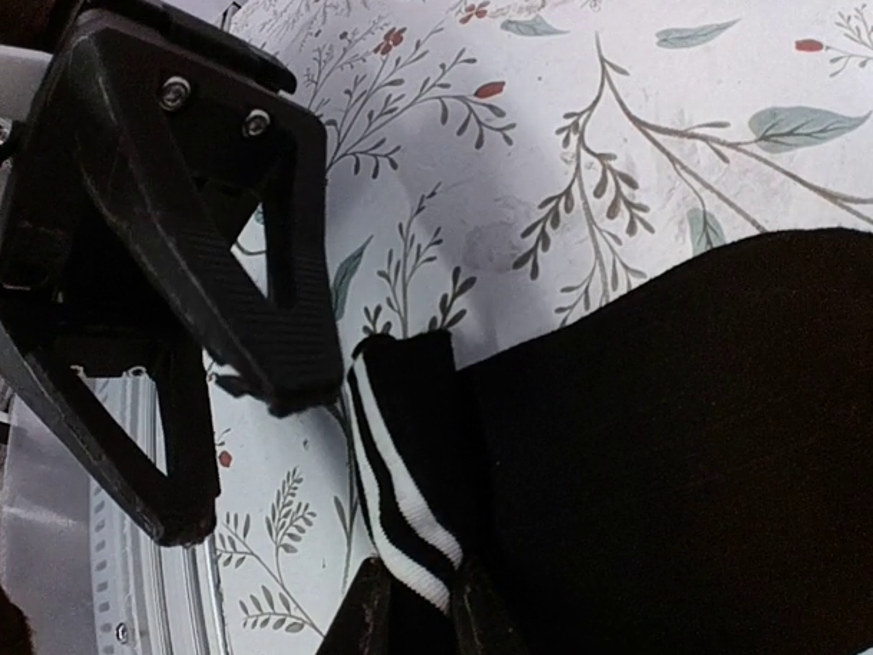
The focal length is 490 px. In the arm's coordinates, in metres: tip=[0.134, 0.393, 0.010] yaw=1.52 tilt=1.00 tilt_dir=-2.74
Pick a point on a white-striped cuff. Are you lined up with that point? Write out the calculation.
White-striped cuff: at (407, 515)
Spot straight below the gripper: (423, 574)
Offset right in the image ≈ 0.004 m
Offset up in the image ≈ 0.012 m
Image right, in the arm's axes = (cos(yaw), sin(yaw)) = (cos(1.52), sin(1.52)) = (0.051, 0.999)
Image up, in the arm's axes = (-sin(yaw), cos(yaw)) = (-0.999, 0.051)
Move = offset right × image right + offset up × image up = 0.004 × (0.051, 0.999) + 0.012 × (-0.999, 0.051) = (-0.012, 0.005) m
Target = tip + move = (0.134, 0.393) + (-0.012, 0.005) = (0.122, 0.398) m
Distance to move = √((-0.012)² + 0.005²) = 0.013 m
Lined up (within 0.02 m)? 0.013 < 0.02, so yes
